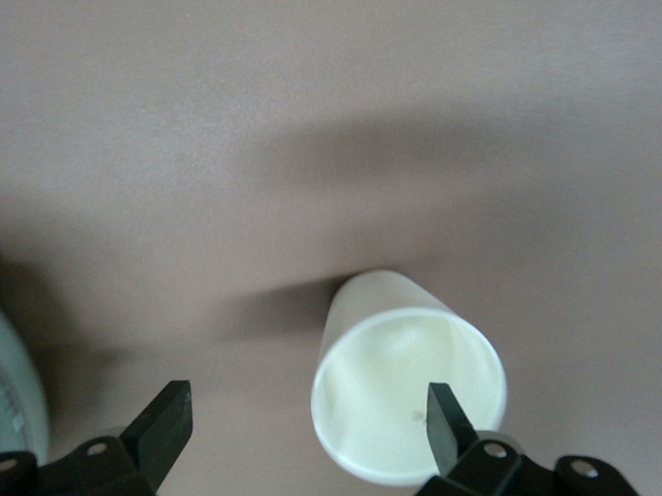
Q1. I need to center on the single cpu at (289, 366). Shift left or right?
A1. Single cpu not visible.

Q2. Find any cup. Give the pixel, then the depth in inches.
A2. (403, 393), 8.1 inches

